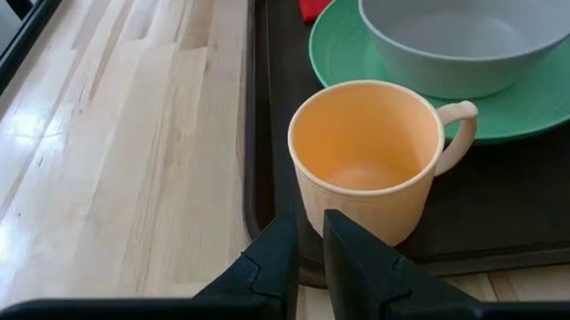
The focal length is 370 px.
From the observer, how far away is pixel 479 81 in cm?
26.9

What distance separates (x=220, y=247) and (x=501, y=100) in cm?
25.8

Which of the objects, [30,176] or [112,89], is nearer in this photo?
[30,176]

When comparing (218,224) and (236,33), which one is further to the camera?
(236,33)

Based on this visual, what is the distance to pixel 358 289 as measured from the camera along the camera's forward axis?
0.243 ft

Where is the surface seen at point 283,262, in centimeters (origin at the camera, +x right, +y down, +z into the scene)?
(0.0, 2.0, 7.3)

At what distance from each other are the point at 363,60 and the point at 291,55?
83 millimetres

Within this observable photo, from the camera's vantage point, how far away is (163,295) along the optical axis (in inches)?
10.13

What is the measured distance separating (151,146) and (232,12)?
23.7 cm

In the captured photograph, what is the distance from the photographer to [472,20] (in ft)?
1.126

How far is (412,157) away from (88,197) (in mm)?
280

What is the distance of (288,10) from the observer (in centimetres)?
46.2

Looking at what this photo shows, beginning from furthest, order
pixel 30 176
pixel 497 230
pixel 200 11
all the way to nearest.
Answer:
pixel 200 11, pixel 30 176, pixel 497 230

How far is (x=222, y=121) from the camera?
360 millimetres

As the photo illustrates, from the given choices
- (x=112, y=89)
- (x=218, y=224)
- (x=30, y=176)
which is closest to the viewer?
(x=218, y=224)

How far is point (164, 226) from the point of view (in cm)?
29.5

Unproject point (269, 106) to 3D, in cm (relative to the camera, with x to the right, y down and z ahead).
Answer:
(-1.5, -5.2, 35.6)

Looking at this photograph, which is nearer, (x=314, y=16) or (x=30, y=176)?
(x=30, y=176)

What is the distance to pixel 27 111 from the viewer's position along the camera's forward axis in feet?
1.417

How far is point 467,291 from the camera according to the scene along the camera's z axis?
0.227 metres

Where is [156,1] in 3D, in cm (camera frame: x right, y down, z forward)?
(-19.5, -24.0, 55.2)

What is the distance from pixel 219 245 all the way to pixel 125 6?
1.513 feet

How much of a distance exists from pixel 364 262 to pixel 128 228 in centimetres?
27.2
